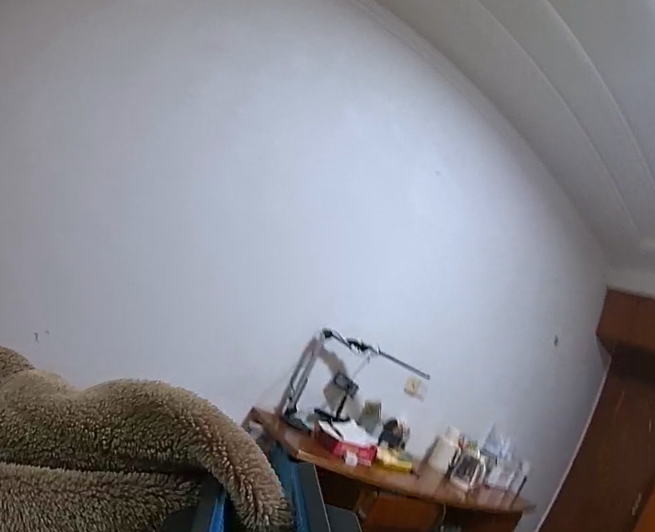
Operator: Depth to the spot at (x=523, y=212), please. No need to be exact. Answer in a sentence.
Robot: The spot at (x=523, y=212) lies at roughly 242 cm from the camera.
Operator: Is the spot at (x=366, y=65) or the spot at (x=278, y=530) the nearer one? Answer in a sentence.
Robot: In this photo, of the spot at (x=366, y=65) and the spot at (x=278, y=530), the one closer to the camera is the spot at (x=278, y=530).
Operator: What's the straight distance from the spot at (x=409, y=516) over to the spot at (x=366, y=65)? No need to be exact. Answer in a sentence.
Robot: Measured in 3D, the distance from the spot at (x=409, y=516) to the spot at (x=366, y=65) is 197 cm.
